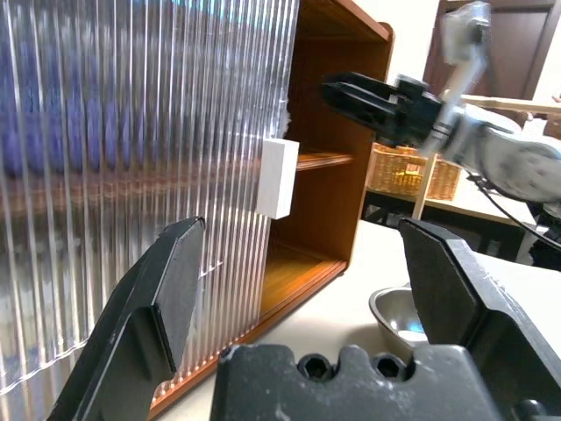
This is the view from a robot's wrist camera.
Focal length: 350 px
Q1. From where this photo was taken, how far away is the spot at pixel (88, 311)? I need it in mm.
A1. 161 mm

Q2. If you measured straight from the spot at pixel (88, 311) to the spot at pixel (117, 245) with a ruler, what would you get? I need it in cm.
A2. 3.4 cm

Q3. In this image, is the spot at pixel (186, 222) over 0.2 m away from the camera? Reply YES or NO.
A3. NO

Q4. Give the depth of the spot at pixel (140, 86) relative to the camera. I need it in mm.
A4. 152 mm

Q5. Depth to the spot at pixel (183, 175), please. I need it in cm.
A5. 18.8 cm

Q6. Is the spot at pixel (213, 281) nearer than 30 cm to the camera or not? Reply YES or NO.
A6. YES

